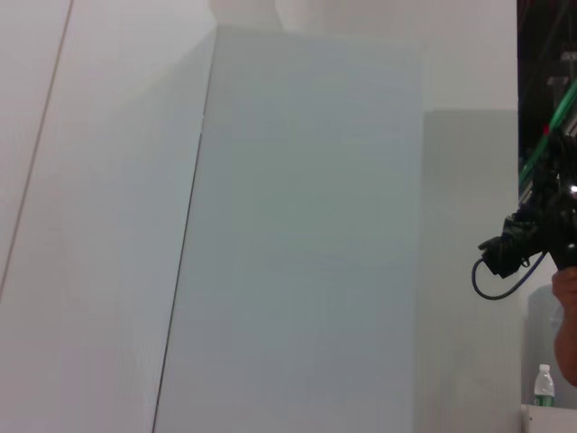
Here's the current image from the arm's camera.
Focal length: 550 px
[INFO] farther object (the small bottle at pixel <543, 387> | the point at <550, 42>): The point at <550, 42>
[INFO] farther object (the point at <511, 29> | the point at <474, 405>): The point at <511, 29>
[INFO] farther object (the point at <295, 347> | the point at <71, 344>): The point at <295, 347>
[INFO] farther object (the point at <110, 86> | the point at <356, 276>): The point at <356, 276>
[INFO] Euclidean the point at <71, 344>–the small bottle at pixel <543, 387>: 6.3ft
